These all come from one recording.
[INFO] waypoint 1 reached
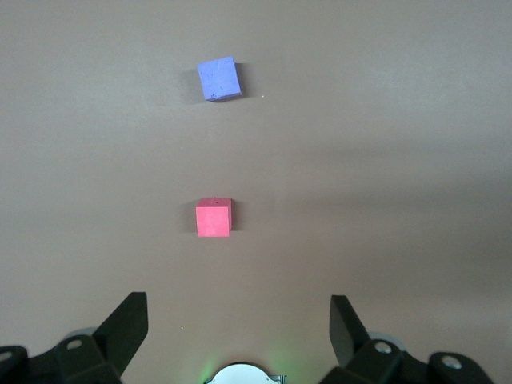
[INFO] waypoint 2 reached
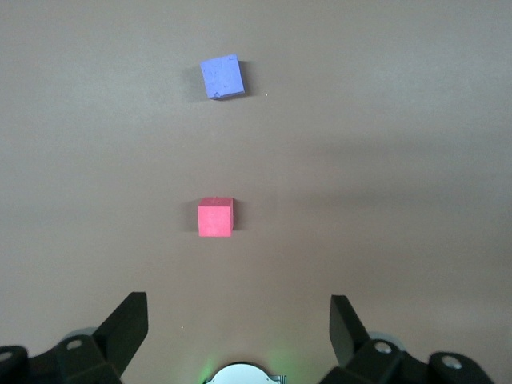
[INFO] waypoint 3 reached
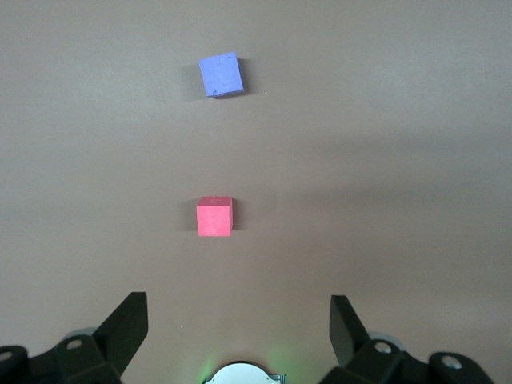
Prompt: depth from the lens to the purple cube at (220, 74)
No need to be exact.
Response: 50 centimeters

